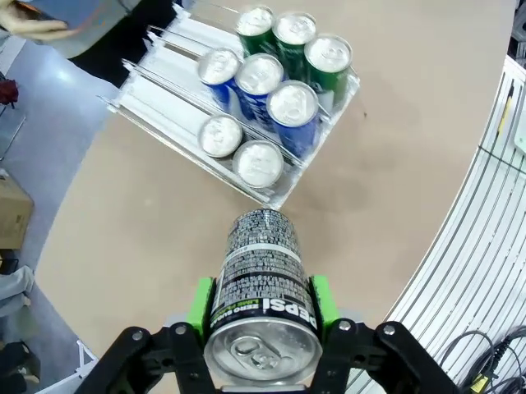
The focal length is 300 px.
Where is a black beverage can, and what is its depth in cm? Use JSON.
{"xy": [261, 275], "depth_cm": 12.6}
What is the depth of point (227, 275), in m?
0.136
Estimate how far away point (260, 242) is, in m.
0.151
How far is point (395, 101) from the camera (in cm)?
41.5
